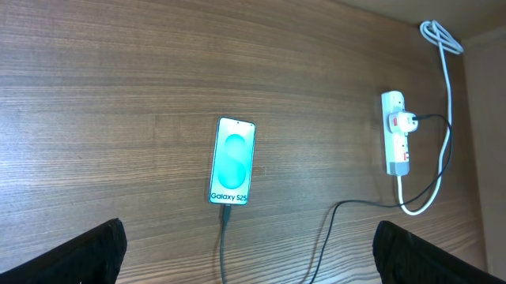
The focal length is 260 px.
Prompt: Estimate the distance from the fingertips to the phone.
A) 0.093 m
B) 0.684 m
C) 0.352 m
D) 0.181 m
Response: C)

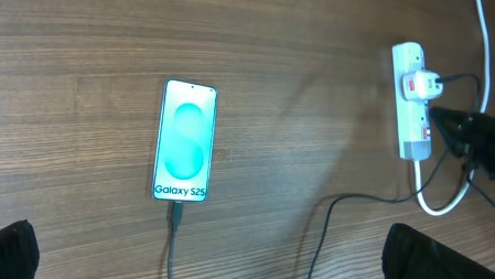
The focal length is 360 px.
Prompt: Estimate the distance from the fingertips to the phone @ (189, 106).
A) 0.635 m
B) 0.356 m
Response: B)

